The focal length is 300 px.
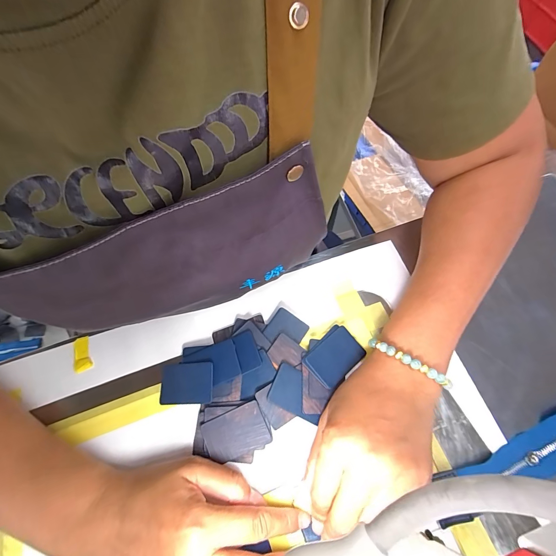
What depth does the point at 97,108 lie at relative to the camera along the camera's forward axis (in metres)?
0.142

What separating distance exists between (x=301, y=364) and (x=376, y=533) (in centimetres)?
18.1

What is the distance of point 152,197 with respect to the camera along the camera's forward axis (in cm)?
17.5

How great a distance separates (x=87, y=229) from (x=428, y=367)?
24.7cm

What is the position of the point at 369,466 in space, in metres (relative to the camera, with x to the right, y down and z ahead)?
(0.057, 0.117, 0.189)

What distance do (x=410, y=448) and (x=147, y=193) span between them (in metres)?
0.224

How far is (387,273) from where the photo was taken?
319mm

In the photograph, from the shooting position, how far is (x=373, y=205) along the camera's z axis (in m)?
0.534

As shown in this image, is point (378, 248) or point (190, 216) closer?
point (190, 216)

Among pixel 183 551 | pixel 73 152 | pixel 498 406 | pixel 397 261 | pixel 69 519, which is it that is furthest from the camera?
pixel 397 261

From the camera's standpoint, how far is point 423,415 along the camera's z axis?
8.45 inches

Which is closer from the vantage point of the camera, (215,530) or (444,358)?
(215,530)

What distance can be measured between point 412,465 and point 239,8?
0.270 m

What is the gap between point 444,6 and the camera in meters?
0.174

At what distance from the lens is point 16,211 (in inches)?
6.45

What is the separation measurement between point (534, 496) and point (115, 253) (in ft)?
0.658

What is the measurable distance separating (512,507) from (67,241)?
0.224m

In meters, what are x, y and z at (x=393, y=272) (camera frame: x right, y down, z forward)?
(0.121, -0.006, 0.318)

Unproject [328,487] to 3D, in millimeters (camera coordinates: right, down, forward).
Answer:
(34, 140, 203)

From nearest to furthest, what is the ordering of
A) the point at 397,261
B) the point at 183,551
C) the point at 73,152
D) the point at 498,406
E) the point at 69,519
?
the point at 73,152
the point at 183,551
the point at 69,519
the point at 498,406
the point at 397,261

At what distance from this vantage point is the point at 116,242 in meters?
0.175

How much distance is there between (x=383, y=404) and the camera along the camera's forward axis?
0.694 ft
